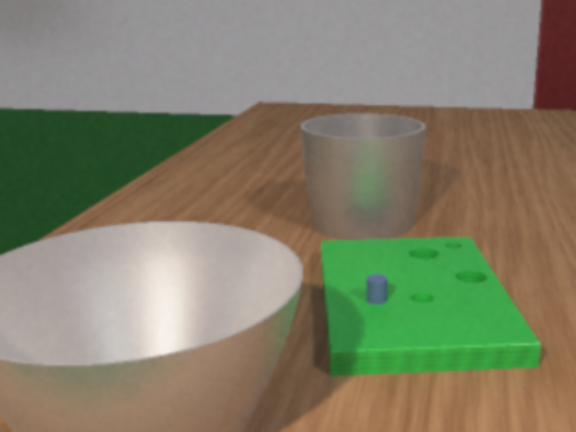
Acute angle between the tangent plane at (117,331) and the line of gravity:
24°
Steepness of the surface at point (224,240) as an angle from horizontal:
78°
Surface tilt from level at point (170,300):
68°
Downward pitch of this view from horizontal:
19°
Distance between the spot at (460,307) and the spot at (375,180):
124 mm
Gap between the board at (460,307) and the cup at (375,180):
26 mm
